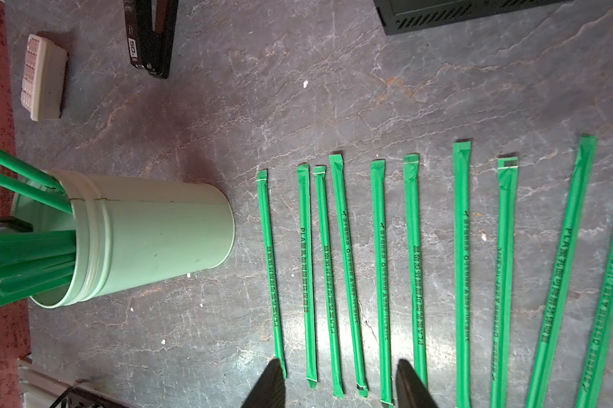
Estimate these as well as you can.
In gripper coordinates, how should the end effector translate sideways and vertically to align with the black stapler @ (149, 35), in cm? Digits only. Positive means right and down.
-24.8, -13.9
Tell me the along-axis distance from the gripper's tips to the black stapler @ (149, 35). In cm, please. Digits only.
34.0
